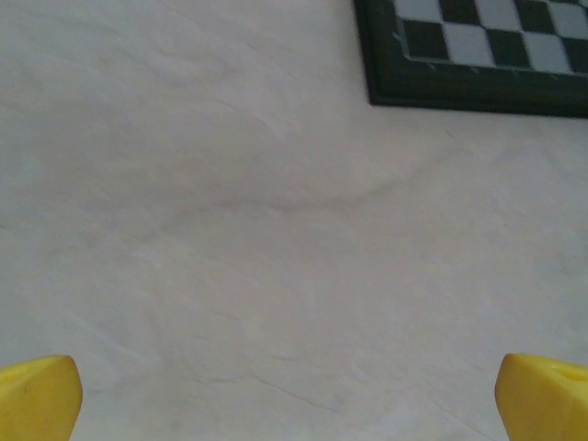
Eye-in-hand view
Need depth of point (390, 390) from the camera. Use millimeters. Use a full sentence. Point (390, 390) is at a depth of 282 mm.
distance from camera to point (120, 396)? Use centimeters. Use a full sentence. Point (120, 396) sits 24.3 cm from the camera.
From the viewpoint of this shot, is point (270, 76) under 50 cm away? yep
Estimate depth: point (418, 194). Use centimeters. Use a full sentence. Seen from the camera, point (418, 194) lies at a depth of 33.8 cm.
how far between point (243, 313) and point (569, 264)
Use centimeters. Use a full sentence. The Euclidean distance from point (243, 313) to point (569, 264) measures 27.6 cm.
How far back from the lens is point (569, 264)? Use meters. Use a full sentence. Seen from the camera, point (569, 264) lies at a depth of 0.350 m.
